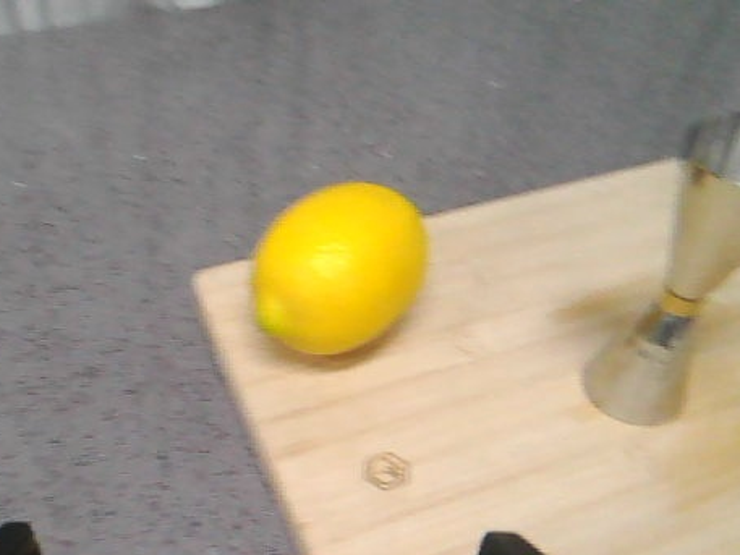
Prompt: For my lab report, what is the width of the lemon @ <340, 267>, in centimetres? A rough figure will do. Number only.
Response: 7

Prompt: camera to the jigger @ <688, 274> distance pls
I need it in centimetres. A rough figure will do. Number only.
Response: 28

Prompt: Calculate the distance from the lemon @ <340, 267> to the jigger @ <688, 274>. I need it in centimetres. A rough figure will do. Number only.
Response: 12

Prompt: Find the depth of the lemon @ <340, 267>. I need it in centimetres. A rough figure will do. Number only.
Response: 30

